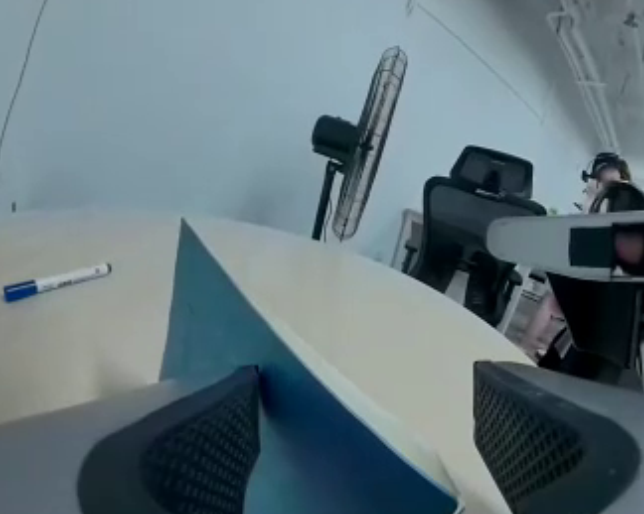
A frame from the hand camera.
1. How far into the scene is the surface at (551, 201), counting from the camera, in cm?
411.0
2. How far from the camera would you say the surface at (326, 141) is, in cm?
111.0
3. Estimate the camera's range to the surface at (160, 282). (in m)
0.437
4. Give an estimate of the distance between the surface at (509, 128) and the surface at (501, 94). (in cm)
43.9
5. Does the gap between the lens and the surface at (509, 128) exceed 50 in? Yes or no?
Yes
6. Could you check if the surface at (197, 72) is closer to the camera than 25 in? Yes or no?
No
